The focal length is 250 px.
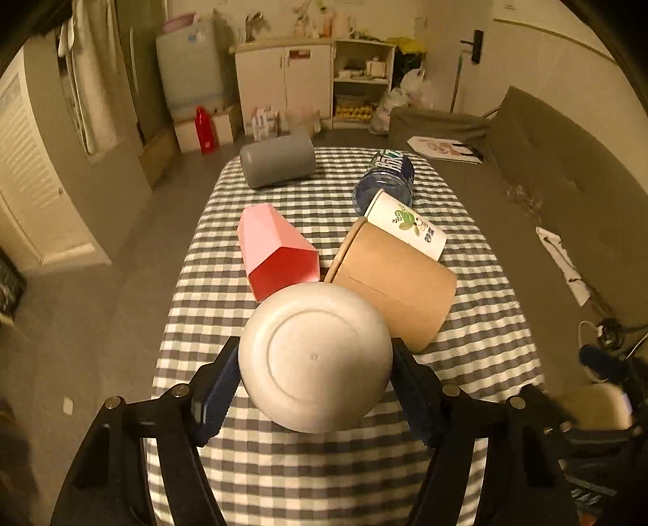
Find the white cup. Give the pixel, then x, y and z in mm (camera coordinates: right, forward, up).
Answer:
(314, 355), at (0, 89, -29)

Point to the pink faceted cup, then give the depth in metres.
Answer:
[276,251], 0.185 metres

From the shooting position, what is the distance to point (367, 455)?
147mm

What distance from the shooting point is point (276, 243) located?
188mm

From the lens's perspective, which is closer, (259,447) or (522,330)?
(259,447)

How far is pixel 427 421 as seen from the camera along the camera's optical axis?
6.4cm

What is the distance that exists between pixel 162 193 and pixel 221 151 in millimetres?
572

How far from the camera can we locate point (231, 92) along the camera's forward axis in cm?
145.7

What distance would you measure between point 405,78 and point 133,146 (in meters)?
2.005

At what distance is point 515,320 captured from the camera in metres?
0.207

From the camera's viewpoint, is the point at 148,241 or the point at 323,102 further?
the point at 323,102

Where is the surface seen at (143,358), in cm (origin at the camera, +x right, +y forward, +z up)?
(-58.6, 67.3, -27.9)

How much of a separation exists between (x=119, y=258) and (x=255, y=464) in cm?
124.9

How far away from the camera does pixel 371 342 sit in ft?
0.305

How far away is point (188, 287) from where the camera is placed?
244 millimetres

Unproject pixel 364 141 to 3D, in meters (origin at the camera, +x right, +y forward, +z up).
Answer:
(0.367, 1.613, 1.000)

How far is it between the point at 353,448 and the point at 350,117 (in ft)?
6.897

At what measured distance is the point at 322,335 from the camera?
9.2 centimetres
